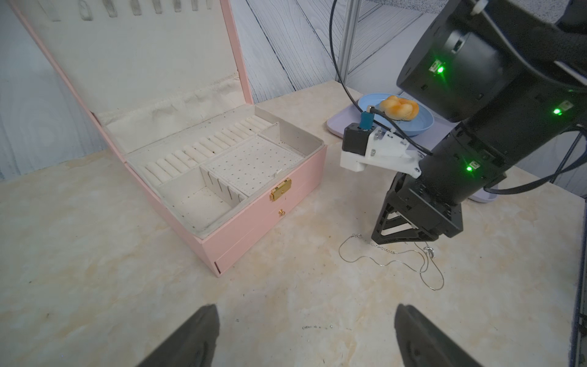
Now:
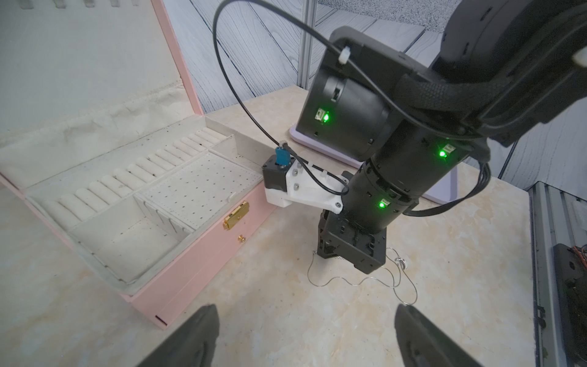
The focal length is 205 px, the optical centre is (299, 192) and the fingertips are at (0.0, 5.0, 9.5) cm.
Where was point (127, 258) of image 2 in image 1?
[194, 215]
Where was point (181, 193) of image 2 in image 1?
[236, 168]
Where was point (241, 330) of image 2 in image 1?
[278, 287]
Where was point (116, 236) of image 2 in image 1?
[184, 198]
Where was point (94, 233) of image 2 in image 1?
[171, 193]
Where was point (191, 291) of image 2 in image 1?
[240, 249]
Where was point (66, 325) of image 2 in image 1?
[147, 263]
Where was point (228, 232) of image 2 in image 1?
[273, 204]
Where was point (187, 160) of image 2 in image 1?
[240, 141]
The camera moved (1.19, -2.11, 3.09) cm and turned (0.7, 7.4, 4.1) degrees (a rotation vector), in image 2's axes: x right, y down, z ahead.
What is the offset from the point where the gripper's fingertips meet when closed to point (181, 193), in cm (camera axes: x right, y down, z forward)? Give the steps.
Match in image 1: (236, 168)
Lens distortion: small
Without the rotation = (236, 168) rotated by (-0.7, -7.4, -4.1) degrees = (204, 175)
Shift in x = 204 - 181 = 23 px
Pixels from centre = 204 - 299 = -95 px
Depth = (focal length * move right - pixels from centre * move ahead) / shift = (205 * 1.19 - (-95) * 3.09) / 23 = (243.95 - (-293.55)) / 23 = 537.5 / 23 = 23.4 cm
Right of the camera = (x - centre x) * depth / focal length = (181 - 299) * 23.4 / 205 = -13.5 cm
Down from the camera = (y - centre y) * depth / focal length = (193 - 192) * 23.4 / 205 = 0.1 cm
Offset = (right, down, depth) - fingertips = (-13.5, 0.1, 23.4) - (0.0, 5.0, 9.5) = (-13.5, -4.9, 13.9) cm
Is that point where the fingertips would close? no
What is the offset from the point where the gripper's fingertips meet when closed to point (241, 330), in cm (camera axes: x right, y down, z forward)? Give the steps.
Match in image 1: (278, 287)
Lens distortion: small
Without the rotation = (278, 287) rotated by (-0.7, -7.4, -4.1) degrees = (258, 294)
Shift in y = 294 - 330 = -36 px
Pixels from centre = 294 - 192 = 102 px
Depth = (focal length * move down - pixels from centre * move ahead) / shift = (205 * (-2.11) - 102 * 3.09) / (-36) = (-432.55 - 315.18) / (-36) = -747.73 / (-36) = 20.8 cm
Right of the camera: about -5.9 cm
Down from the camera: about 13.1 cm
Offset = (right, down, depth) - fingertips = (-5.9, 13.1, 20.8) - (0.0, 5.0, 9.5) = (-5.9, 8.1, 11.3) cm
Is that point where the fingertips would close? no
